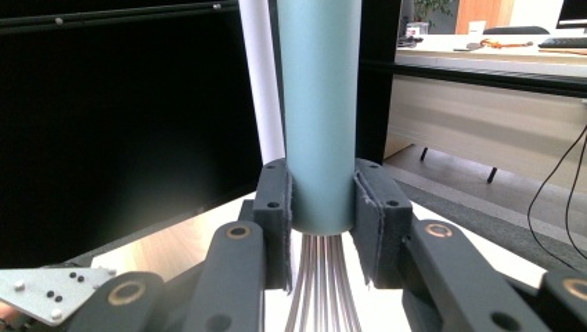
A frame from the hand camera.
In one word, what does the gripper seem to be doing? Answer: Holding
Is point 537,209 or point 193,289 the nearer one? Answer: point 193,289
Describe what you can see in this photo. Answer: A dark gripper holds a smooth, pale blue-green handle upright, with a bundle of thin metal wires coming out below it, like a whisk. Behind it are a white pole and large black panels above a light surface. On the right there is a pale desk with a keyboard on it, and dark cables hang nearby.
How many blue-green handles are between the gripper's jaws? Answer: There is one blue-green handle between the jaws.
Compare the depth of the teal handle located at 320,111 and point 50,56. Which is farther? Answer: point 50,56
